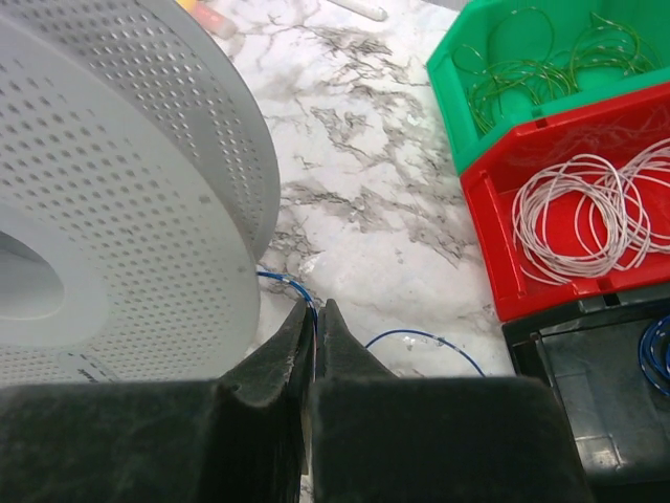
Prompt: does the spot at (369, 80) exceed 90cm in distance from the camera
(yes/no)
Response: no

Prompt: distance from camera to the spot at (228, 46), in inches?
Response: 20.1in

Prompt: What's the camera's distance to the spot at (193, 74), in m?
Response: 0.146m

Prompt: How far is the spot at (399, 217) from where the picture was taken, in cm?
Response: 36.8cm

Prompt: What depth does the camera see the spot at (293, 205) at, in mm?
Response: 406mm

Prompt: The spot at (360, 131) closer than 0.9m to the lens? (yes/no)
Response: yes

